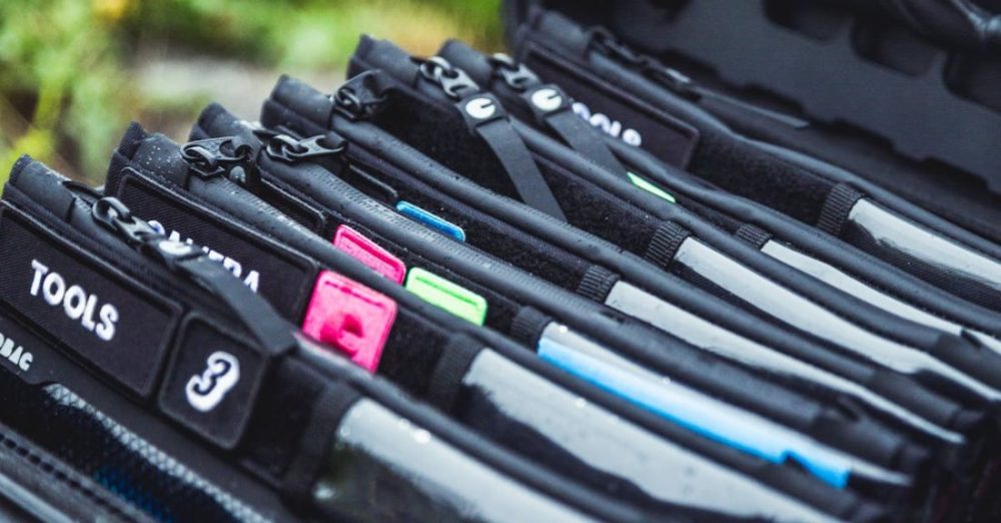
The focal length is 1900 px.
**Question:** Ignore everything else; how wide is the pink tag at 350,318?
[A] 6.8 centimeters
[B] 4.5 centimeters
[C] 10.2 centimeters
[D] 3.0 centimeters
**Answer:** D

